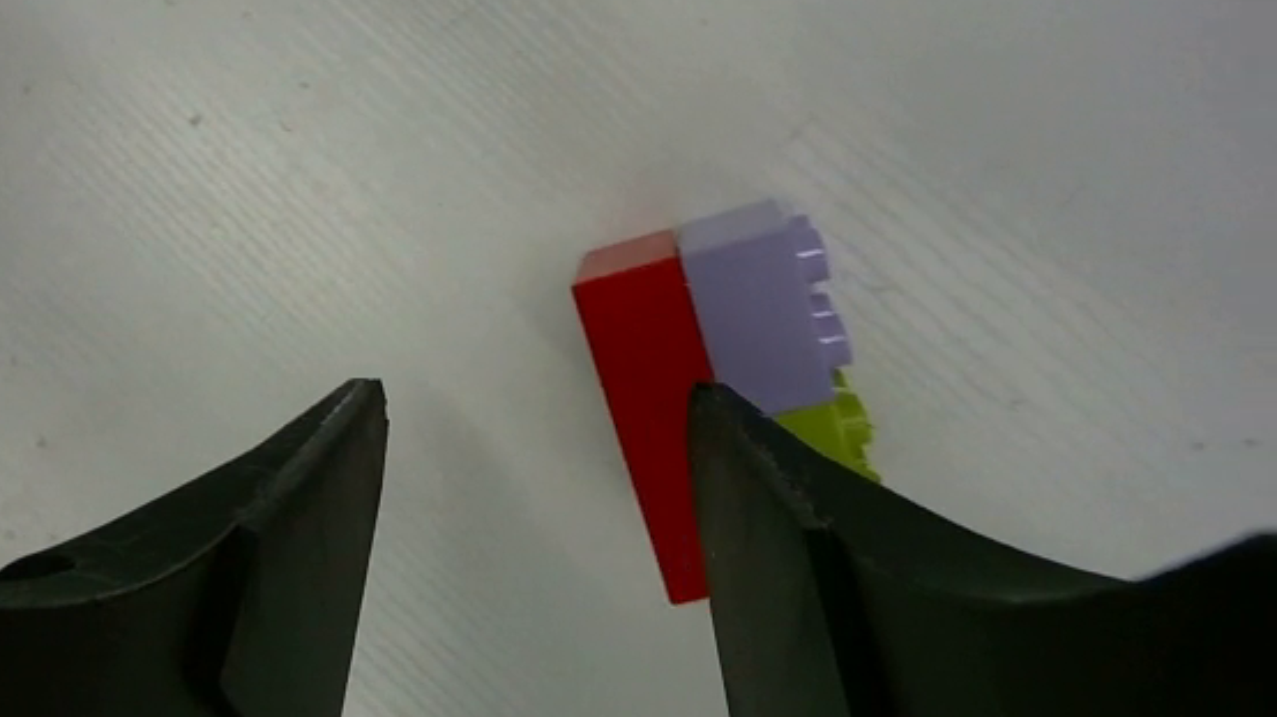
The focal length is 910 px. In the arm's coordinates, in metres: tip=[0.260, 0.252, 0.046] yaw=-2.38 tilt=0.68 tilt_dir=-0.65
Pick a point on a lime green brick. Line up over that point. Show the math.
Lime green brick: at (833, 427)
Going straight down, the gripper lands at: (559, 334)
Error right in the picture ≈ 0.050 m
Error up in the picture ≈ -0.007 m
Picture right, in the arm's axes = (cos(yaw), sin(yaw)) = (cos(-2.38), sin(-2.38)) = (-0.724, -0.690)
Picture up, in the arm's axes = (-sin(yaw), cos(yaw)) = (0.690, -0.724)
Move = error right · picture right + error up · picture up = 0.050 · (-0.724, -0.690) + (-0.007) · (0.690, -0.724) = (-0.041, -0.029) m
Goal = tip + move = (0.260, 0.252) + (-0.041, -0.029) = (0.219, 0.223) m
Distance to move = √((-0.041)² + (-0.029)²) = 0.050 m
Lined up before the move (within 0.02 m)? 0.050 ≥ 0.02, so no
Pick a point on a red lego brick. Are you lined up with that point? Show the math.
Red lego brick: at (635, 300)
Going straight down, the gripper lands at: (559, 334)
Error right in the picture ≈ 0.017 m
Error up in the picture ≈ 0.015 m
Picture right, in the arm's axes = (cos(yaw), sin(yaw)) = (cos(-2.38), sin(-2.38)) = (-0.724, -0.690)
Picture up, in the arm's axes = (-sin(yaw), cos(yaw)) = (0.690, -0.724)
Move = error right · picture right + error up · picture up = 0.017 · (-0.724, -0.690) + 0.015 · (0.690, -0.724) = (-0.002, -0.023) m
Goal = tip + move = (0.260, 0.252) + (-0.002, -0.023) = (0.258, 0.229) m
Distance to move = √((-0.002)² + (-0.023)²) = 0.023 m
Lined up (within 0.02 m)? 0.023 ≥ 0.02, so no
